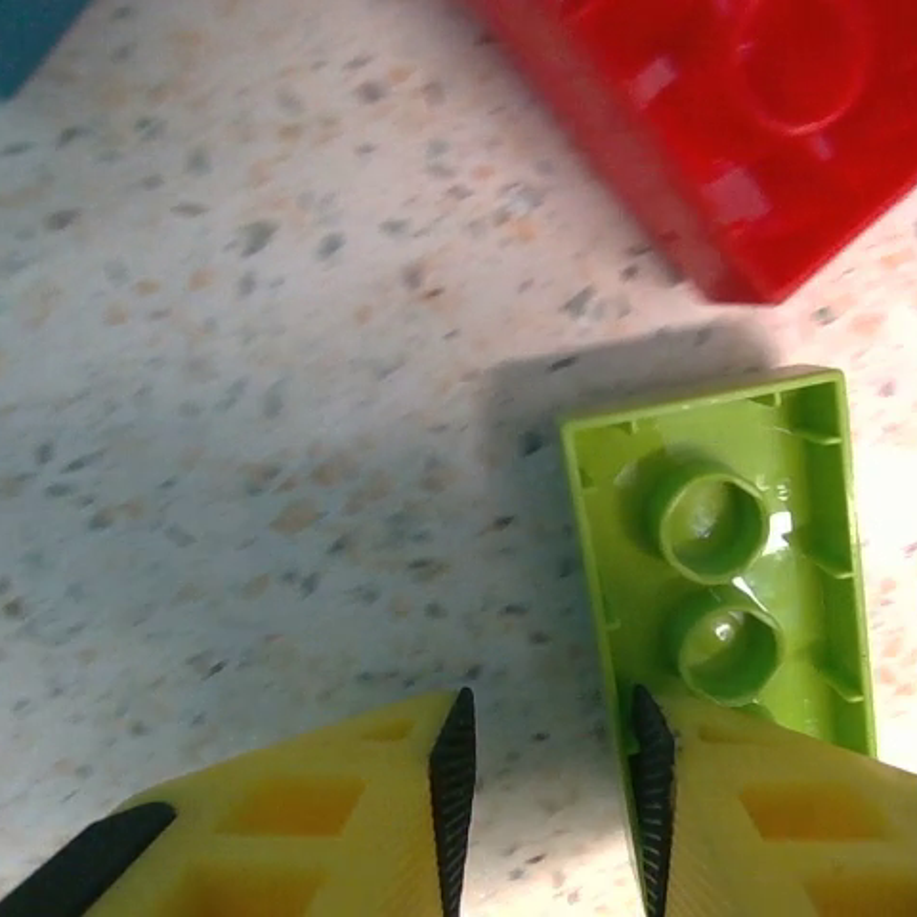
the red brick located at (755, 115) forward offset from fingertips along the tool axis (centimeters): 0.5
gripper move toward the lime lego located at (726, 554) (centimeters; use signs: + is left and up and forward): -2.0, +2.2, +0.7
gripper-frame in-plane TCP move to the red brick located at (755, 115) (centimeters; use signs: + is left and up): -1.7, +7.0
